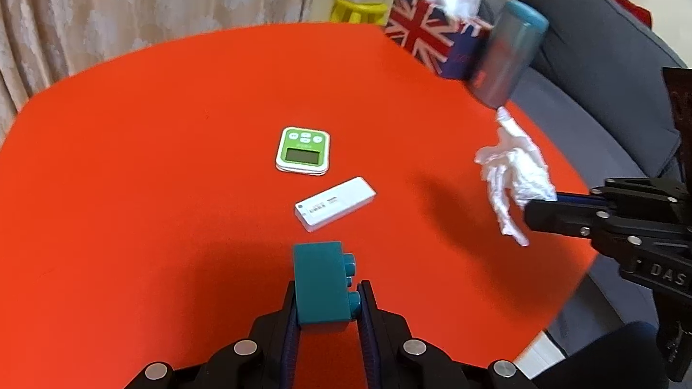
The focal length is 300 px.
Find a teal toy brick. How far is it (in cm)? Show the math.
Pixel: (323, 280)
Edges: (295, 285), (351, 281)
Apparent span = sqrt((351 - 295)**2 + (285 - 281)**2) = 56 px
Physical span ~ 2.0 cm
Distance from the camera = focal length * physical span / apparent span = 300 * 2.0 / 56 = 10.7 cm
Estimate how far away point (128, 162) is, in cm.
20.6
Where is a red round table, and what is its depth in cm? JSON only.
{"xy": [134, 182], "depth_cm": 19.7}
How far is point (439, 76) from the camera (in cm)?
37.1
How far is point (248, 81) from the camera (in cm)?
29.2
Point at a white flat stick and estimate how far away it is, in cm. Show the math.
Pixel: (334, 202)
Edges: (329, 189), (341, 217)
Apparent span = sqrt((341 - 329)**2 + (217 - 189)**2) = 30 px
Physical span ~ 2.2 cm
Distance from the camera = focal length * physical span / apparent span = 300 * 2.2 / 30 = 22.0 cm
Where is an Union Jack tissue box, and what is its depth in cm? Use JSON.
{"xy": [431, 30], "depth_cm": 34.7}
